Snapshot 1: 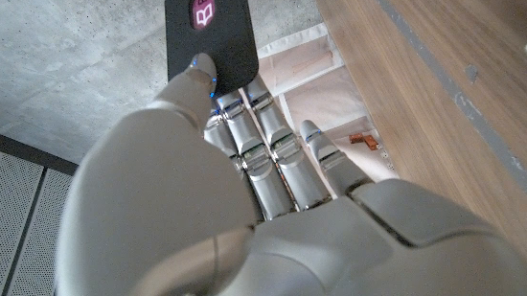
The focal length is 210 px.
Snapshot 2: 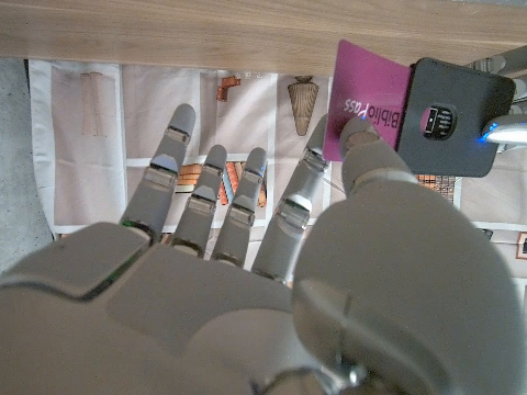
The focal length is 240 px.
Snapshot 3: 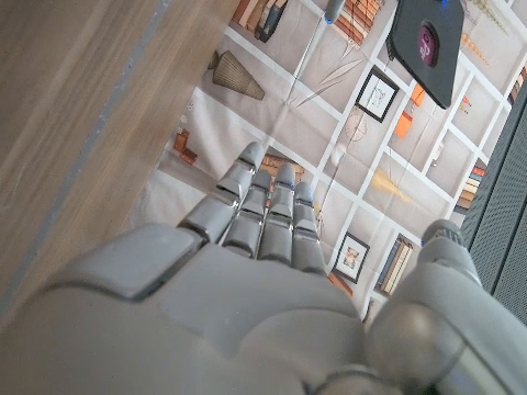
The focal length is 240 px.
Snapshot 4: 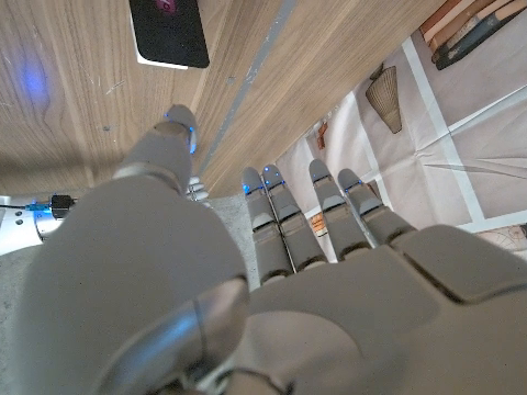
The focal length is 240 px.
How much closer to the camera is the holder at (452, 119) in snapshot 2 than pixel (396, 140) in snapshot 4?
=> 305 millimetres
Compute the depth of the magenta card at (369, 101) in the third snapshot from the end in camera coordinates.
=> 152 millimetres
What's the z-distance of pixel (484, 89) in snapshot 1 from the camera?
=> 224 millimetres
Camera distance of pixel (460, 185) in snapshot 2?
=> 691 millimetres
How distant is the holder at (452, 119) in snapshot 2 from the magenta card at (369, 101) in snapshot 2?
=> 69 millimetres
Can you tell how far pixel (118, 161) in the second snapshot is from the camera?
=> 568 millimetres
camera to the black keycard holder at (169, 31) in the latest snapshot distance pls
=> 242 millimetres
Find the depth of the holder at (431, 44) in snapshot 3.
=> 153 millimetres
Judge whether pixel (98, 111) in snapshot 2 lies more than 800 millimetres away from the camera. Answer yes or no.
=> no
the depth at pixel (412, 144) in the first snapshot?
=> 388 millimetres
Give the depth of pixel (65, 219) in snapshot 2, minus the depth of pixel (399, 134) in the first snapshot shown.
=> 102 millimetres
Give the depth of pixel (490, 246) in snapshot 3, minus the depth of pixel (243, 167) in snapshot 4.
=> 347 millimetres
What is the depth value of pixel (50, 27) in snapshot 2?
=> 405 millimetres
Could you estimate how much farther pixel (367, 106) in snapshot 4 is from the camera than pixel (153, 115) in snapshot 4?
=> 75 millimetres
